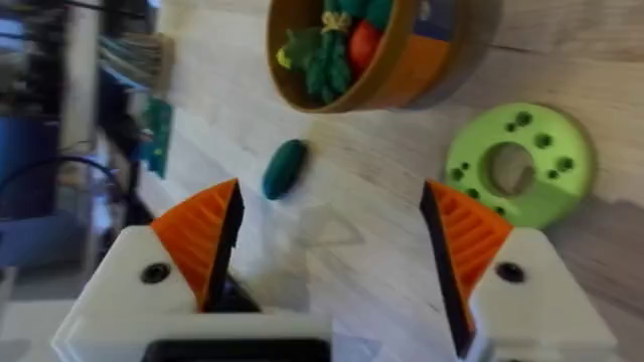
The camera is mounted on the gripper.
Operator: How far are the small dark-green vegetable at pixel (284, 167) and the bucket at pixel (423, 60) from each other?
Robot: 21.8 centimeters
Operator: In this picture, how far from the camera is the small dark-green vegetable at pixel (284, 167)?
Robot: 42.8 centimeters
Operator: width of the small dark-green vegetable at pixel (284, 167)?
Robot: 4.1 centimeters
Operator: Please estimate the real-world length of the small dark-green vegetable at pixel (284, 167), taking its longest visible dimension.
Robot: 8.1 centimeters
Operator: camera to the bucket at pixel (423, 60) distance pls
Robot: 25.9 centimeters
